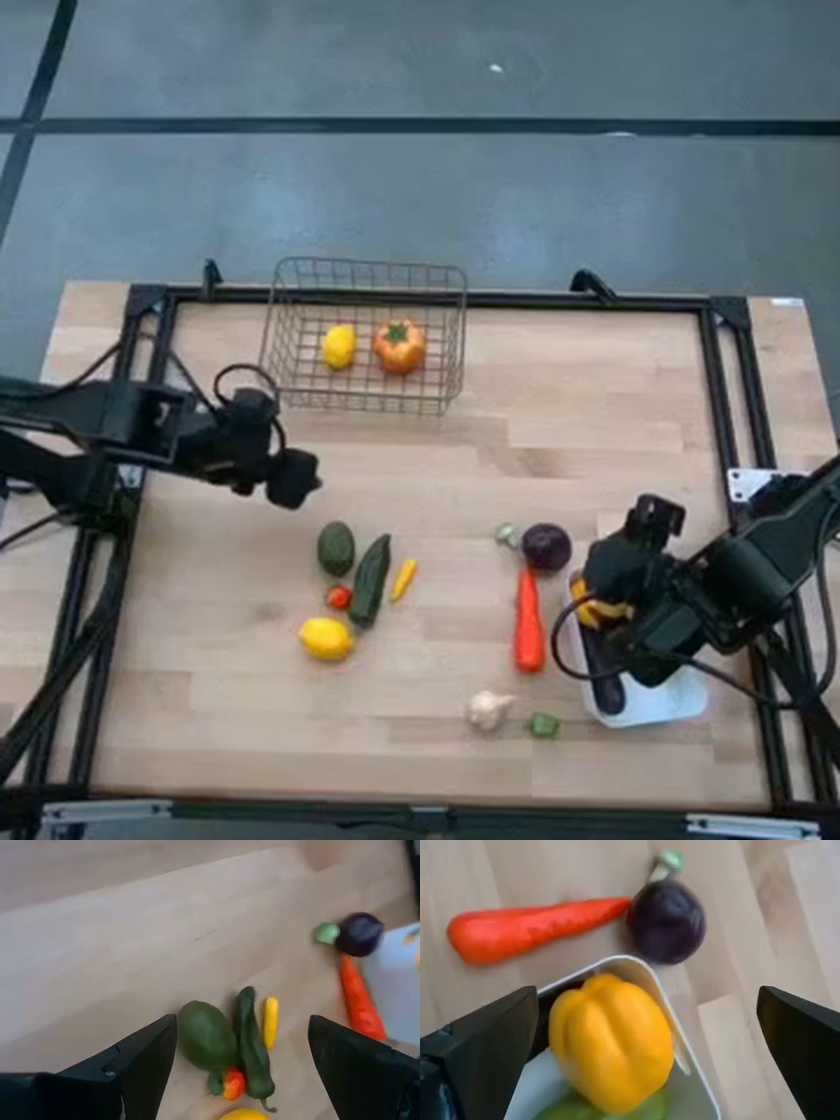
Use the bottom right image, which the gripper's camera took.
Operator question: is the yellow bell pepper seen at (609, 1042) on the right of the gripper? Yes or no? No
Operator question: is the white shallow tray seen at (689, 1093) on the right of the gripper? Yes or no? Yes
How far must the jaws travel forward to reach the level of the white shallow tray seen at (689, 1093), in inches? 3.2 inches
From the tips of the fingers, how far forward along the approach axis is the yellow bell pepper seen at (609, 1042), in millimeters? 52 millimeters
